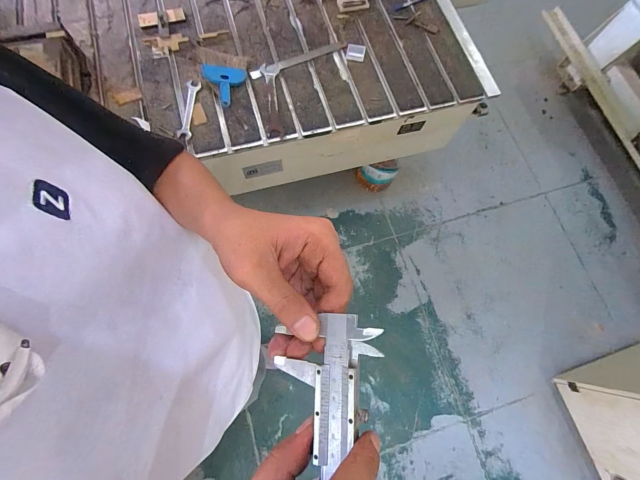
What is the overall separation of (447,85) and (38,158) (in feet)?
3.304

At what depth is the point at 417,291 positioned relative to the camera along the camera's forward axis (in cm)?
149.9

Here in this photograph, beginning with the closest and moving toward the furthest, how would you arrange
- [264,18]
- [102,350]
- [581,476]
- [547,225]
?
[102,350] < [264,18] < [581,476] < [547,225]

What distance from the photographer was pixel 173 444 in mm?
298

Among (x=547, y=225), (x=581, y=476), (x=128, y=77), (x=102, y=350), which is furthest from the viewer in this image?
(x=547, y=225)

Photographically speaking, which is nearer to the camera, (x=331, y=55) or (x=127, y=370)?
(x=127, y=370)

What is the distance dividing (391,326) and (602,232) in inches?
52.20

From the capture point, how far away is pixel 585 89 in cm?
184.0

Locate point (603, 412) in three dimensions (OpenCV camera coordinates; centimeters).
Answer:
(108.0, 65.6, 113.9)

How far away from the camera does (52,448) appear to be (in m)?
0.185

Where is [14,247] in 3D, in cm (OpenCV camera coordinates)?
(-18.7, 0.5, 18.4)

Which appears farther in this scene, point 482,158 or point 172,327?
point 482,158

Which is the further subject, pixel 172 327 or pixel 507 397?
pixel 507 397

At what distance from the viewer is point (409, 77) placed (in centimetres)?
92.6

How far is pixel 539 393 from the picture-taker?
1.387 meters

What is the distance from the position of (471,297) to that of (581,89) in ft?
5.017

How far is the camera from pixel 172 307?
31.9 centimetres

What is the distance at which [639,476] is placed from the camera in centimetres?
106.2

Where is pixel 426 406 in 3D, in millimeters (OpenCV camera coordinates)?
(488, 764, 1369)

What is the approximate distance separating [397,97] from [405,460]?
1.447 m

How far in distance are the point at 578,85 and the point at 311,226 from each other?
2492mm

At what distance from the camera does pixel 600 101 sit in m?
1.790

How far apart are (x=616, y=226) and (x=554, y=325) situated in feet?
2.587
